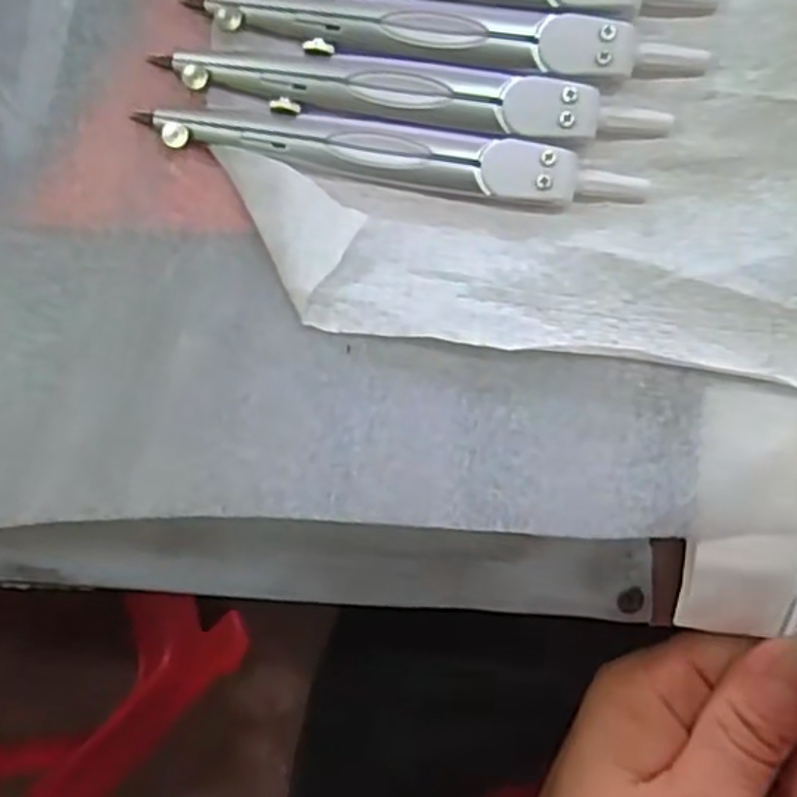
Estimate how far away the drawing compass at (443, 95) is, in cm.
21.1
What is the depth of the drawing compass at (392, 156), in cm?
21.2
